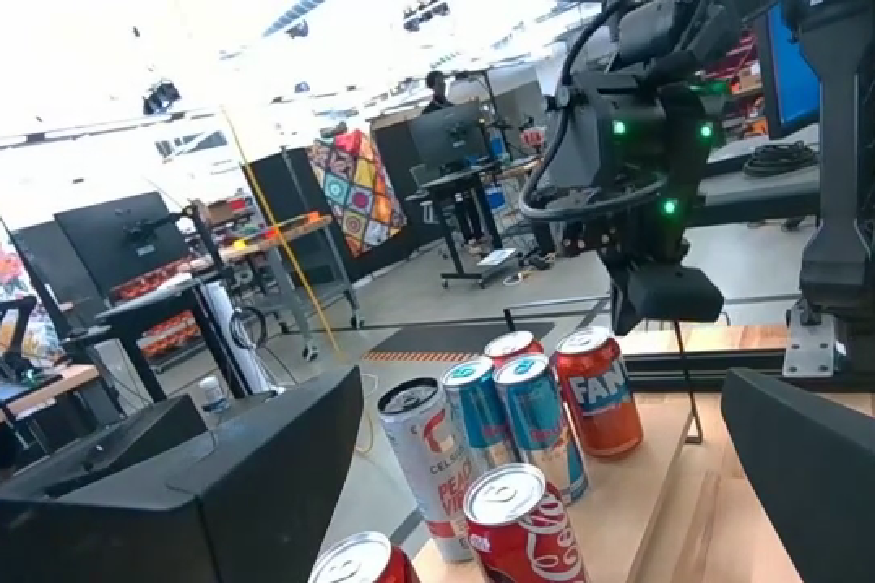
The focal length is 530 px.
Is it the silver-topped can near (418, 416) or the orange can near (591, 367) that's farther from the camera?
orange can
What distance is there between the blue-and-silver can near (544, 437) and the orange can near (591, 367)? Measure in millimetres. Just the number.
84
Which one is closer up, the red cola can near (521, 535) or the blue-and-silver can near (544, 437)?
red cola can
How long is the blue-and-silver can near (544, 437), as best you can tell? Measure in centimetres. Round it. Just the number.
14
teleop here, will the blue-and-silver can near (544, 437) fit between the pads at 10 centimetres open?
Yes
